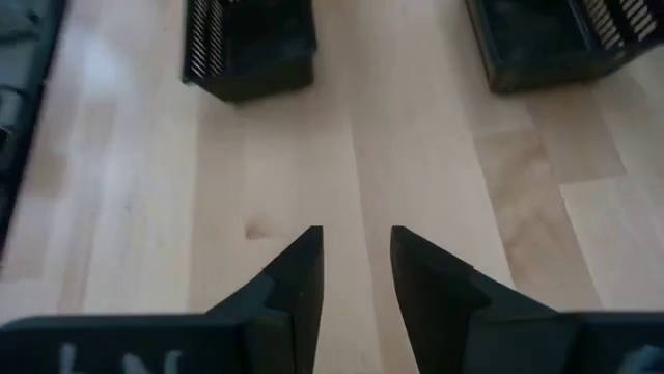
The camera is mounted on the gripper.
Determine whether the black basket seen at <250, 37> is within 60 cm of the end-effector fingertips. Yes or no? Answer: yes
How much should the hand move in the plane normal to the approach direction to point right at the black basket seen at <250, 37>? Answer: left 9.3 cm, up 7.8 cm
